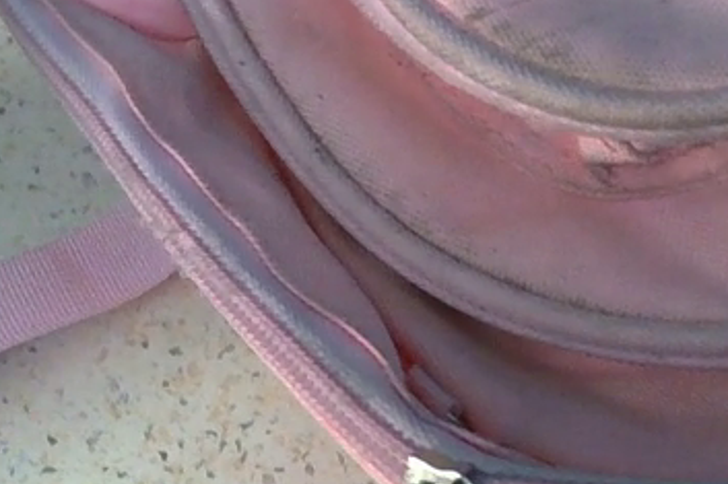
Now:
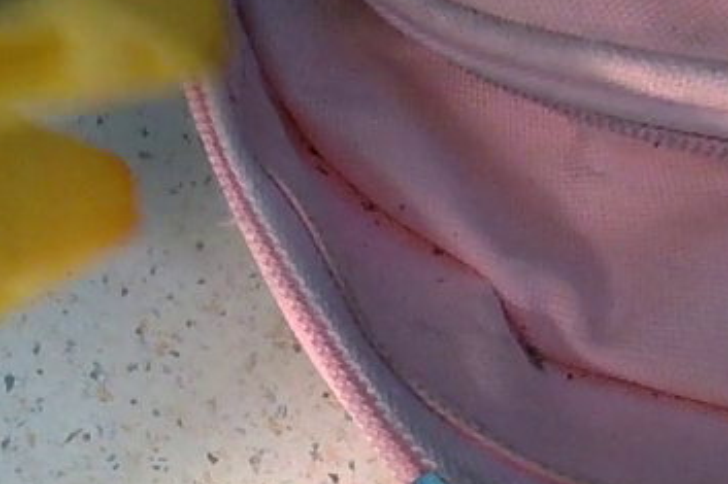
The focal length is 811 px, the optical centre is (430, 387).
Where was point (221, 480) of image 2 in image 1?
[57, 460]
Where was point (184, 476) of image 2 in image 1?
[21, 457]
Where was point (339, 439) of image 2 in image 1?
[172, 421]
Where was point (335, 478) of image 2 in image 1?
[163, 456]
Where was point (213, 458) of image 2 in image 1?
[52, 440]
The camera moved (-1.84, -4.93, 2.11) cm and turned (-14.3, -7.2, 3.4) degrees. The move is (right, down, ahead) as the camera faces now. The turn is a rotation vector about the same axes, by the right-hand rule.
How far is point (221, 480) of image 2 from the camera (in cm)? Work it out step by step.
Same point in image 1: (57, 460)
Lens distortion: small
Without the rotation = (57, 460) rotated by (14.3, 7.2, -3.4) degrees = (172, 276)
Parallax in y = 276 - 480 = -204 px
Pixels from centre = 276 - 387 = -111 px
Depth = (focal length * move down - pixels from centre * move ahead) / parallax = (811 * (-4.93) - (-111) * 2.11) / (-204) = (-3998.23 - (-234.21)) / (-204) = -3764.02 / (-204) = 18.5 cm
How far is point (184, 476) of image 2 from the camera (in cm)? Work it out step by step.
Same point in image 1: (21, 457)
Lens distortion: small
Without the rotation = (21, 457) rotated by (14.3, 7.2, -3.4) degrees = (139, 275)
Parallax in y = 275 - 476 = -201 px
Pixels from centre = 275 - 387 = -112 px
Depth = (focal length * move down - pixels from centre * move ahead) / parallax = (811 * (-4.93) - (-112) * 2.11) / (-201) = (-3998.23 - (-236.32)) / (-201) = -3761.91 / (-201) = 18.7 cm
